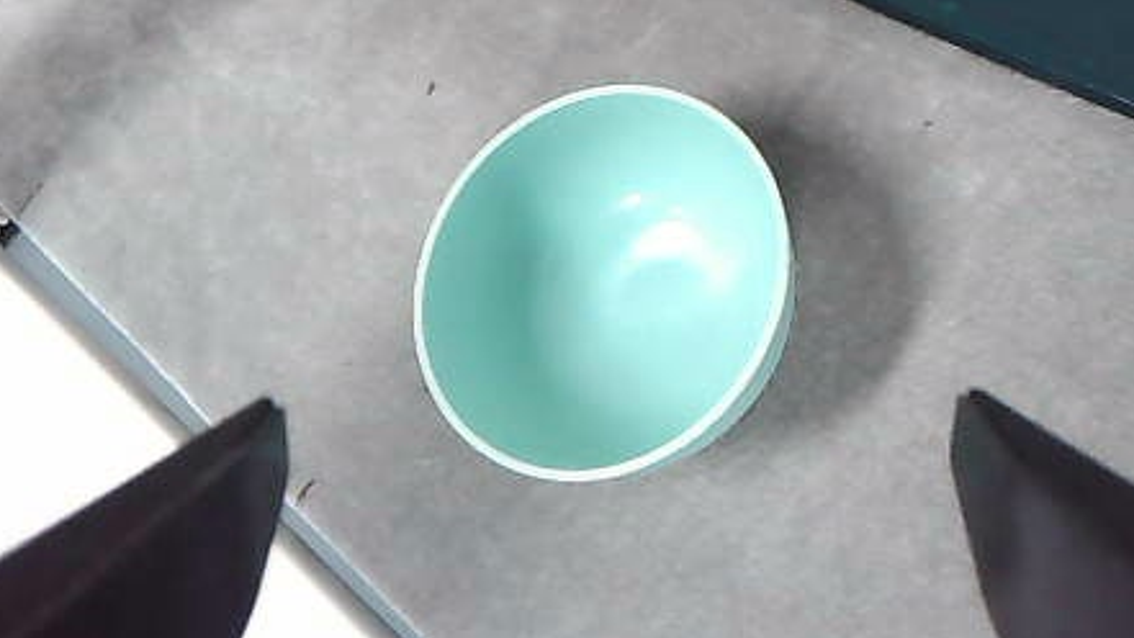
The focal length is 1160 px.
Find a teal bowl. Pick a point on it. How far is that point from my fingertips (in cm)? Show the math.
Where the fingertips would meet: at (629, 431), depth ~ 12.3 cm
Teal bowl: at (608, 258), depth ~ 38.0 cm
Ahead = object depth - fingertip depth = 38.0 - 12.3 = 25.7 cm
Right of the fingertips ~ -0.5 cm
Down from the fingertips ~ 0.5 cm
Total distance = sqrt(ahead**2 + right**2 + down**2) = sqrt(25.7**2 + (-0.5)**2 + 0.5**2) = 25.7 cm
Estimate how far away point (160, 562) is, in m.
0.094
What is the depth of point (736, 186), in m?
0.347
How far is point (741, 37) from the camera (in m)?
0.412
